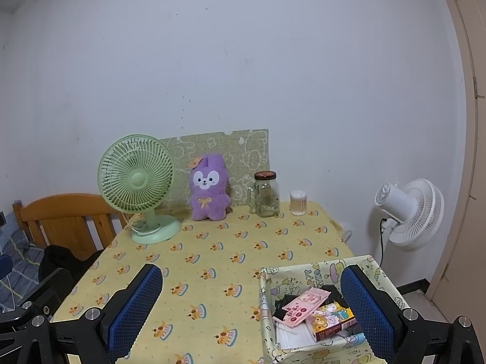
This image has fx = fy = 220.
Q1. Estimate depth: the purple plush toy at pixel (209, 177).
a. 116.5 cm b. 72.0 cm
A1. b

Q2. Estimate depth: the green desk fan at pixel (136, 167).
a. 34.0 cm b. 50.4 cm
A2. b

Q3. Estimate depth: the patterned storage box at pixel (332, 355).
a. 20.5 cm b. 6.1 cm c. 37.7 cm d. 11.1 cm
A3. a

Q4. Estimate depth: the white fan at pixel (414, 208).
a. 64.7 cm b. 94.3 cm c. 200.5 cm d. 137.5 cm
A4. a

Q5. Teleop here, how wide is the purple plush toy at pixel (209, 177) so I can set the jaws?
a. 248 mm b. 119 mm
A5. b

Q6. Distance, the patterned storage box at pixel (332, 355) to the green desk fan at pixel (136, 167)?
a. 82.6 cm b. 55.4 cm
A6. b

